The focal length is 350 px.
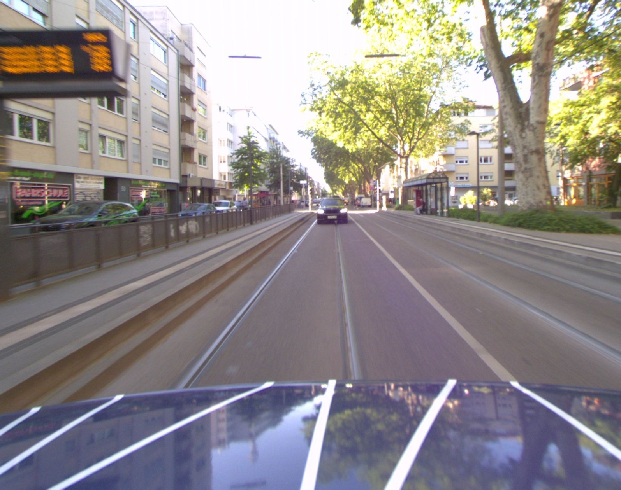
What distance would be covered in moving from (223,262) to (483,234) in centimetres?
878

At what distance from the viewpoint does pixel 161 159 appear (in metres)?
28.2

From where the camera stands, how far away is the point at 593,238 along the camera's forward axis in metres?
10.9

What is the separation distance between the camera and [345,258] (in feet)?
32.5

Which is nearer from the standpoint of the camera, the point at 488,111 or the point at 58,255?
the point at 58,255

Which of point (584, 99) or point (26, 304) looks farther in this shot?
point (584, 99)

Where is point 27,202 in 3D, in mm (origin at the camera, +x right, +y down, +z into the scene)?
(-12469, -1975, 16473)

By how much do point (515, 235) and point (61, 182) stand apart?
20736mm

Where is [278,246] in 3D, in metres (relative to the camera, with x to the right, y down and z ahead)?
(-1.06, -0.01, 12.60)

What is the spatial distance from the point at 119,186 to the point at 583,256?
24.2 m

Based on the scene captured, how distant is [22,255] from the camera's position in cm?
559

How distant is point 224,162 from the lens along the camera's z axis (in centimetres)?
5619

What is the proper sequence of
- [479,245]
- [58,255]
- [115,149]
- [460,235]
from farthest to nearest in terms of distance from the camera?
[115,149]
[460,235]
[479,245]
[58,255]

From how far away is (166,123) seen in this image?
93.9 feet

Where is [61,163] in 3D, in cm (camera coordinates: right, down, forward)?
(-1226, -413, 1802)

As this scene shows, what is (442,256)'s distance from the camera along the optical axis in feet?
32.9

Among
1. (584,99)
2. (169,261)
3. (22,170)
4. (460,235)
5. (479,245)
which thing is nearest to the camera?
(169,261)

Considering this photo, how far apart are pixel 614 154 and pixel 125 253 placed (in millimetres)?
30883

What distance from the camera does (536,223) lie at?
12.3m

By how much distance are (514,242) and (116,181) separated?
22685mm

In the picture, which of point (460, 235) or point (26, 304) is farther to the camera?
point (460, 235)

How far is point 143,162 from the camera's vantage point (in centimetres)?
2545

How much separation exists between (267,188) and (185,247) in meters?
61.2
